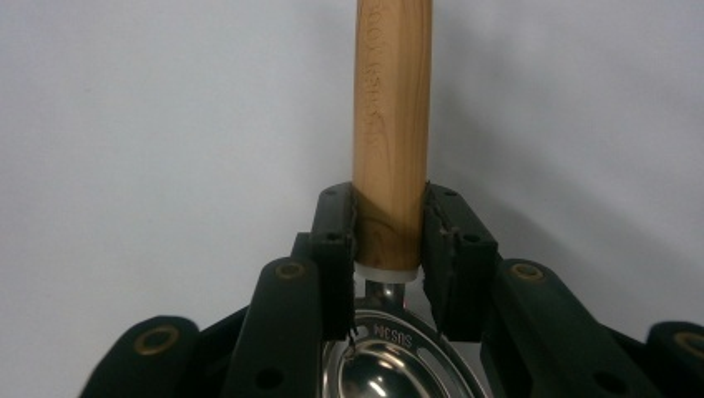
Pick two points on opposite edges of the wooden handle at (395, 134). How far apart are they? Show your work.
Physical size ≈ 1.8 cm
Opposite edges: (354, 133), (425, 136)
Apparent size = √((425 − 354)² + (136 − 133)²) = 71 px
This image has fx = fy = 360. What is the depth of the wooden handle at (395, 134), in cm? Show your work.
Distance = focal length × physical size ÷ apparent size = 360 × 1.8 ÷ 71 = 9.1 cm
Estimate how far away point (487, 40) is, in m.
0.147
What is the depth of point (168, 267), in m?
0.158
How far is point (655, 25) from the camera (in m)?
0.136
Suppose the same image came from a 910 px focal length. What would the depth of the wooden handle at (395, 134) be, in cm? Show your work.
Distance = focal length × physical size ÷ apparent size = 910 × 1.8 ÷ 71 = 23.1 cm
